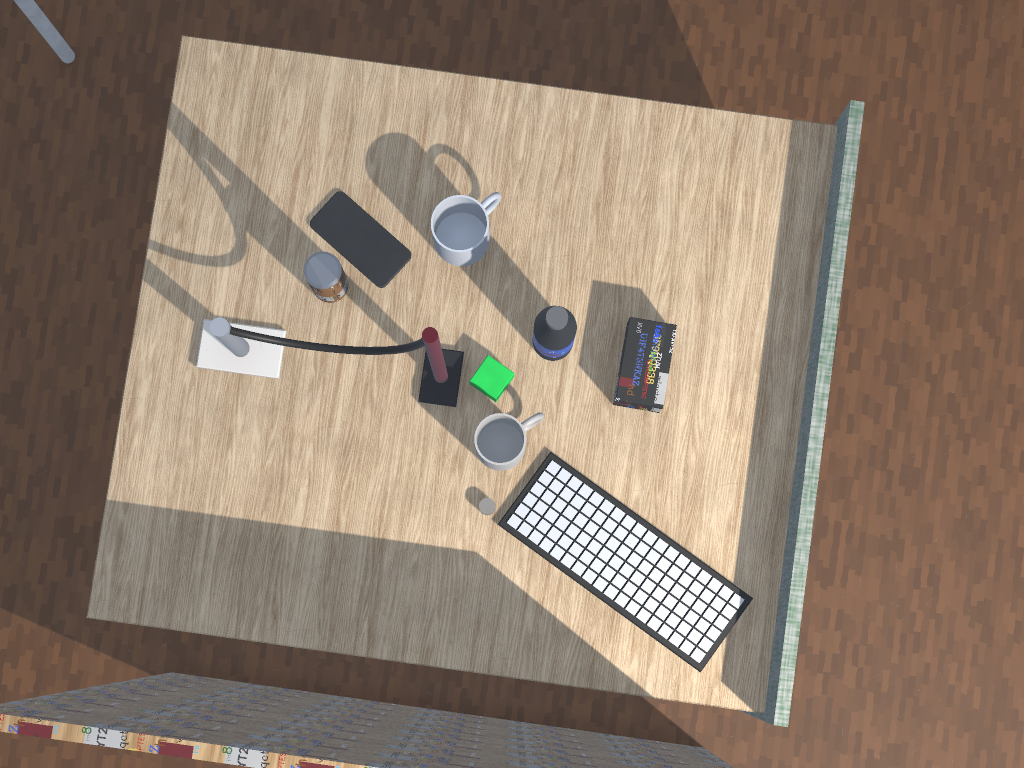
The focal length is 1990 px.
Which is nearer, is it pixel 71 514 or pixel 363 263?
pixel 363 263

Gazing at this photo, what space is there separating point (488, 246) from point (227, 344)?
16.66 inches

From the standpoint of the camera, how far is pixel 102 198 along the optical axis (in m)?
3.841

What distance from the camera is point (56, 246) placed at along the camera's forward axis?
383.0 centimetres

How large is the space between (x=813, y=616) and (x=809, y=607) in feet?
0.060

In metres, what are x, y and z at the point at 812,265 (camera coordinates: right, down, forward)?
(0.440, -0.174, 2.914)

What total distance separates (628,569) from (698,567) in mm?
100

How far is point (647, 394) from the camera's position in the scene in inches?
110.95

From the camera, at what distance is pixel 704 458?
113.45 inches

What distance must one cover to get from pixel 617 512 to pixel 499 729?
0.695m

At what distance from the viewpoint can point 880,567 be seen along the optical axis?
3766mm

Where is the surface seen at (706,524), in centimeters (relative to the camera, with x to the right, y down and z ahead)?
(28.1, 20.3, 287.1)

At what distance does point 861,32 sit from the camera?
3.885 meters

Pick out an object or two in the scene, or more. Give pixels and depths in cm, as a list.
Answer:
- mug [503, 440]: 287.9 cm
- block [492, 378]: 284.7 cm

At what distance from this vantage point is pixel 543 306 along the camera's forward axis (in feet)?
9.534

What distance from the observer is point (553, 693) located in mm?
3737

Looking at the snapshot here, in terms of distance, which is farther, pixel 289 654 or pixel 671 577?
pixel 289 654
